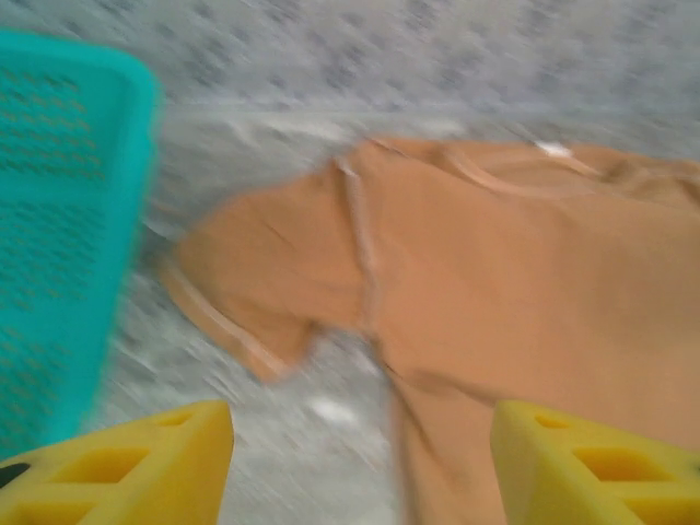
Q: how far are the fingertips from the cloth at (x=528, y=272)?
31.7 cm.
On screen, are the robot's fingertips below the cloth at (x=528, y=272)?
Yes.
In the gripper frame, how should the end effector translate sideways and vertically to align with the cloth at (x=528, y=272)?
Right by 14.6 cm, down by 9.6 cm.
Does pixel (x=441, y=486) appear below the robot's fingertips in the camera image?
Yes.
